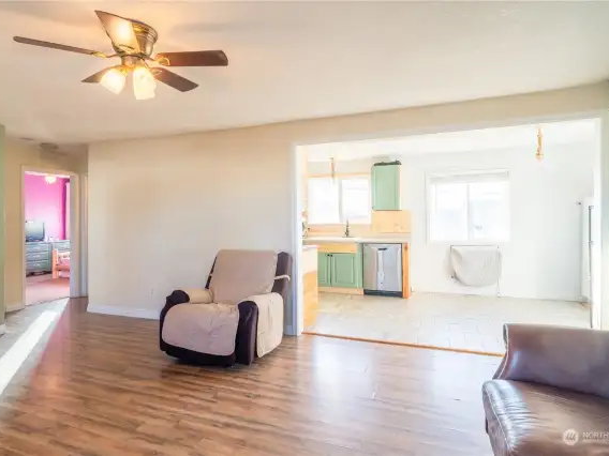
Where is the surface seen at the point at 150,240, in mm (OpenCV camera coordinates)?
(-1962, 157, 4513)

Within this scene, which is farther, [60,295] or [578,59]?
[60,295]

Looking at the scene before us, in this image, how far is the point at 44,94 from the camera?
115 inches

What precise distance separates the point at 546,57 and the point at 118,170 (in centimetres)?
468

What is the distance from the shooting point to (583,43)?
214 cm

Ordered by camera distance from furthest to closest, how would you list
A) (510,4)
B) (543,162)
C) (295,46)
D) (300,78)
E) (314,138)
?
1. (543,162)
2. (314,138)
3. (300,78)
4. (295,46)
5. (510,4)

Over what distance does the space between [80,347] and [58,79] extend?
2.42 meters

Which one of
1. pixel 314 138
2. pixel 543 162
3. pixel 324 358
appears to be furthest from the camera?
pixel 543 162

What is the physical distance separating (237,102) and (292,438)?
2.62 meters

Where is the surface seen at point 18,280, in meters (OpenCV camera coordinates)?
(-3.99, 0.74, 4.92)

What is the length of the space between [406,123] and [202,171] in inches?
93.4

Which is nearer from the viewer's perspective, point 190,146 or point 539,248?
point 190,146

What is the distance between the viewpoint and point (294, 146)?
383 centimetres

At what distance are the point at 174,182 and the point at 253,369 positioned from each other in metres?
2.56

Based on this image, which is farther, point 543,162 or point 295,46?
point 543,162

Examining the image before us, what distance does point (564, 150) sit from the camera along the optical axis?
537 cm

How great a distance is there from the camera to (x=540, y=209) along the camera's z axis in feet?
18.0

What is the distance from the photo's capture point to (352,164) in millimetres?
6569

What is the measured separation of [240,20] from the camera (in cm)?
185

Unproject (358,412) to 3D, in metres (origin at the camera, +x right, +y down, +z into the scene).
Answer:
(0.34, 1.17, 2.26)

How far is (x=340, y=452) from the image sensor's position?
187 cm

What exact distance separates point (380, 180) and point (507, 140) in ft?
6.45

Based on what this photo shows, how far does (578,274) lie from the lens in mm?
5316
